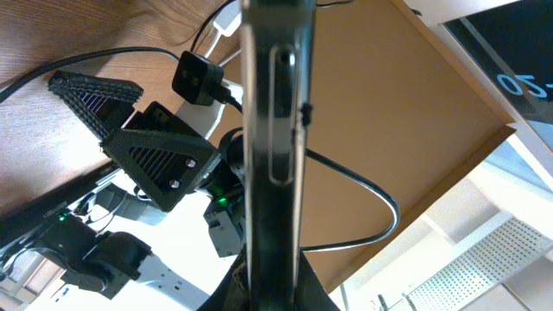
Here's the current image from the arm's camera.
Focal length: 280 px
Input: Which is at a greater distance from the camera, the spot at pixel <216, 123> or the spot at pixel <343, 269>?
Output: spot at pixel <343, 269>
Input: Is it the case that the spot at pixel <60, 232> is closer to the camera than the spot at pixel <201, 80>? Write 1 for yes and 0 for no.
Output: 0
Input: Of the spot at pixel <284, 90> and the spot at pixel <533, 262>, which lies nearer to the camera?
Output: spot at pixel <284, 90>
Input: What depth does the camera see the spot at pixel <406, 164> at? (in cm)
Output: 91.6
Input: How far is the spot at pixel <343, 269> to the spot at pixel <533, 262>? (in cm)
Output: 182.8
